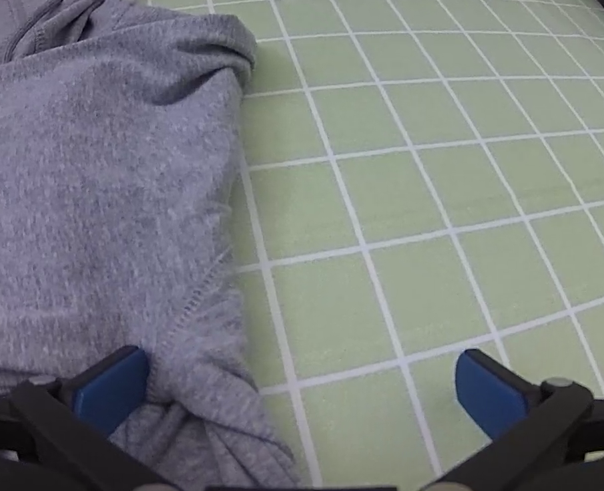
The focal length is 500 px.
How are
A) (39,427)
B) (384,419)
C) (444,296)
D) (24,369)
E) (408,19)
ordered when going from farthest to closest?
(408,19) → (444,296) → (384,419) → (24,369) → (39,427)

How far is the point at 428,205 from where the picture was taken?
0.674 feet

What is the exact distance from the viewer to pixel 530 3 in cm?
32.2

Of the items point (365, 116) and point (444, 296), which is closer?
point (444, 296)

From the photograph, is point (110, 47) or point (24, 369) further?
point (110, 47)

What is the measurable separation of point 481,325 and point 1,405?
6.21 inches

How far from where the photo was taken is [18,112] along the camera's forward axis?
7.41 inches

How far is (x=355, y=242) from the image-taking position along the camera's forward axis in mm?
193

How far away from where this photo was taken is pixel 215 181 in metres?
0.178

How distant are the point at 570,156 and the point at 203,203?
0.187 metres

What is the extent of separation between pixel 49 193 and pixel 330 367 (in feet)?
0.391

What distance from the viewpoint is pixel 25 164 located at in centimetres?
17.3

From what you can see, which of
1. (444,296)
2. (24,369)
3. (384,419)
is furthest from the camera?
(444,296)

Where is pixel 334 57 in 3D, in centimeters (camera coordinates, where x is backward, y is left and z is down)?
(-25.7, -1.8, -10.2)

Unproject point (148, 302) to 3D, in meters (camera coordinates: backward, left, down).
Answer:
(-0.152, 0.049, 0.018)

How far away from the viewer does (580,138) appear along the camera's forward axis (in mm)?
239

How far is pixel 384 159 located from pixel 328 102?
0.143 feet

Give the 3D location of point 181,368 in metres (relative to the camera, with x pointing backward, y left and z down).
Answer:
(-0.141, 0.036, 0.036)

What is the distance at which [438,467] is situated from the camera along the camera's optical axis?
0.147 m

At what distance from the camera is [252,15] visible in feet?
0.907

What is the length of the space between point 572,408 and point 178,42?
0.643 ft

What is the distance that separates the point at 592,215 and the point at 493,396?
148mm

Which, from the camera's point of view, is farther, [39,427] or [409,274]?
[409,274]
